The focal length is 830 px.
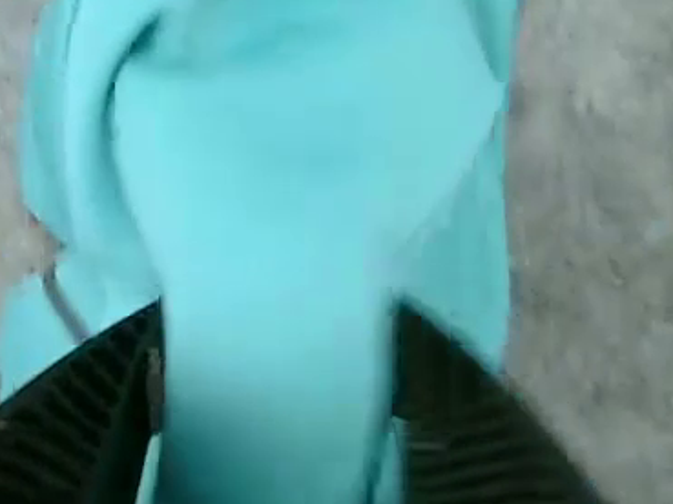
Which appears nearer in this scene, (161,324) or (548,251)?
(161,324)

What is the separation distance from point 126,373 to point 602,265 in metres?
0.124

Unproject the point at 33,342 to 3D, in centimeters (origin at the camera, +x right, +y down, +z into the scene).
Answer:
(-6.5, 2.0, 17.4)

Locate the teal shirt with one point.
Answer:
(283, 72)

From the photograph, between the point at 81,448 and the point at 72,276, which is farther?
the point at 72,276

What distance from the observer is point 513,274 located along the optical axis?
0.642 ft

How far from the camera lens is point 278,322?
0.126 metres

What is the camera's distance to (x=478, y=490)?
0.308ft

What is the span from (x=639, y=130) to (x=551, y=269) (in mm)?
35

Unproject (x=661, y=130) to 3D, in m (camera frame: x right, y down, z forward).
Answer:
(0.070, -0.027, 0.190)

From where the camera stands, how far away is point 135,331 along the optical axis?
0.397ft

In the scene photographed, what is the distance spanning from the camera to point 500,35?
0.565 feet

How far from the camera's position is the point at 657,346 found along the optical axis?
20.5cm

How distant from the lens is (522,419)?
106mm

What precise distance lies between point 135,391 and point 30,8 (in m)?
0.095

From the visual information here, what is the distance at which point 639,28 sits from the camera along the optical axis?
0.601ft

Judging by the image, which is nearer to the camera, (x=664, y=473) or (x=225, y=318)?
(x=225, y=318)
